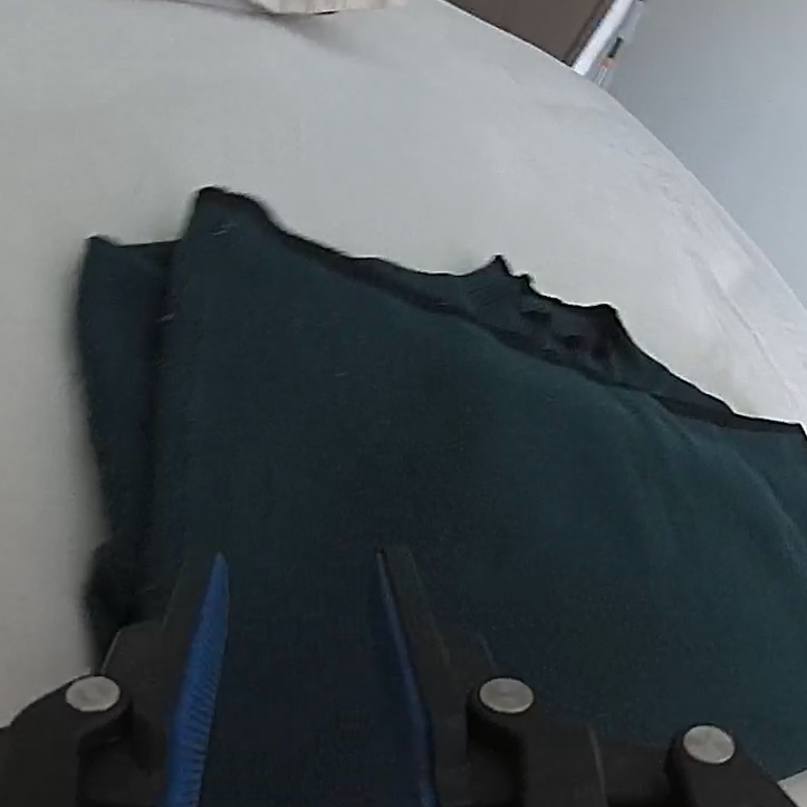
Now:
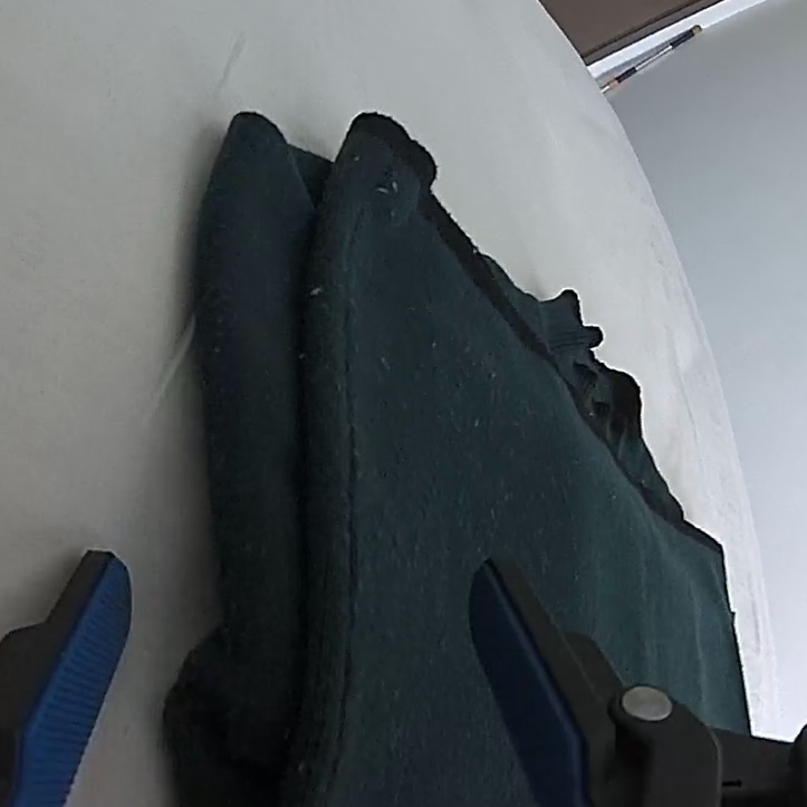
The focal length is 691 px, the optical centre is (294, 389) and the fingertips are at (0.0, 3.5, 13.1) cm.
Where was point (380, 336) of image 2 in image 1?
[230, 344]
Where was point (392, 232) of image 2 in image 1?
[240, 266]
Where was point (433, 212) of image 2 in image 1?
[286, 238]
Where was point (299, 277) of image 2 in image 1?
[153, 326]
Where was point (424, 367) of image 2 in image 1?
[287, 357]
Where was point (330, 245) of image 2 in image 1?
[175, 295]
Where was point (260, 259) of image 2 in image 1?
[116, 330]
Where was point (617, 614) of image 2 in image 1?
[588, 505]
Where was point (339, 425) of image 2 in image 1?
[189, 417]
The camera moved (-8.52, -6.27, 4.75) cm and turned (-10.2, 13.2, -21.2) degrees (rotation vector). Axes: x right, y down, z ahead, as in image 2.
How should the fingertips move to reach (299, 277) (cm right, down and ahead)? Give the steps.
Same point in image 1: (153, 326)
Lens distortion: small
Corrected for the turn = (153, 326) rotated by (10.2, -13.2, 21.2) degrees = (31, 107)
Shift in x = 31 − 299 = -268 px
Pixels from centre = 31 − 294 = -263 px
Depth = (focal length × move right − pixels from centre × move ahead) ÷ shift = (691 × (-8.52) − (-263) × 4.75) ÷ (-268) = (-5887.32 − (-1249.25)) ÷ (-268) = -4638.07 ÷ (-268) = 17.3 cm
Right of the camera = (x − centre x) × depth ÷ focal length = (299 − 294) × 17.3 ÷ 691 = 0.1 cm
Down from the camera = (y − centre y) × depth ÷ focal length = (277 − 389) × 17.3 ÷ 691 = -2.8 cm
Offset = (right, down, depth) − fingertips = (0.1, -2.8, 17.3) − (0.0, 3.5, 13.1) = (0.1, -6.3, 4.2) cm
Between the fingers? no
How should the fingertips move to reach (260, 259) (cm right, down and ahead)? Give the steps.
Same point in image 1: (116, 330)
Lens distortion: small
Corrected for the turn = (116, 330) rotated by (10.2, -13.2, 21.2) degrees = (-12, 93)
Shift in x = -12 − 260 = -272 px
Pixels from centre = -12 − 294 = -306 px
Depth = (focal length × move right − pixels from centre × move ahead) ÷ shift = (691 × (-8.52) − (-306) × 4.75) ÷ (-272) = (-5887.32 − (-1453.5)) ÷ (-272) = -4433.82 ÷ (-272) = 16.3 cm
Right of the camera = (x − centre x) × depth ÷ focal length = (260 − 294) × 16.3 ÷ 691 = -0.8 cm
Down from the camera = (y − centre y) × depth ÷ focal length = (259 − 389) × 16.3 ÷ 691 = -3.1 cm
Offset = (right, down, depth) − fingertips = (-0.8, -3.1, 16.3) − (0.0, 3.5, 13.1) = (-0.8, -6.6, 3.2) cm
Between the fingers? no
